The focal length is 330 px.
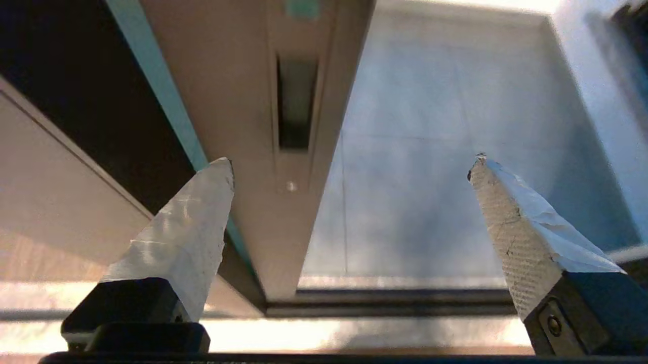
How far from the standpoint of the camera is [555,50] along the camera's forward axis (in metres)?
1.702

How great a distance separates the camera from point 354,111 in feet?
4.811

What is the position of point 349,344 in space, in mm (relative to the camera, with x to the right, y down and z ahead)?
(90, 526, 1080)

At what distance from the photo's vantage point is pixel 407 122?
1.477 m

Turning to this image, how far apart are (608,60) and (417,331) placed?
55.67 inches

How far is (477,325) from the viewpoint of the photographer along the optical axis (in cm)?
115.0

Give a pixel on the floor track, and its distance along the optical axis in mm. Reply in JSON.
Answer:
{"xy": [394, 299], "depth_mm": 1150}

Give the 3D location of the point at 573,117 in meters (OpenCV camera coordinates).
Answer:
(1.215, -0.335, 1.557)

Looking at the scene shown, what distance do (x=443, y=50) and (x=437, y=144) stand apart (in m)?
0.571

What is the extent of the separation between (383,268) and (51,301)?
1148mm

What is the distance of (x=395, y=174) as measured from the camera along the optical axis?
137.2 centimetres

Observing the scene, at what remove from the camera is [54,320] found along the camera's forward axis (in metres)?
1.049

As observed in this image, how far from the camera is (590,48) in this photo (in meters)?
1.509

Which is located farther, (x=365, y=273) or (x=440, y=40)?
(x=440, y=40)

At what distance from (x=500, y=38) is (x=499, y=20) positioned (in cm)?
14.2

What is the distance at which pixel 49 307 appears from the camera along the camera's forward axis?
107.7cm

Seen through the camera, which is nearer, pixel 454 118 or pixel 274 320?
pixel 274 320
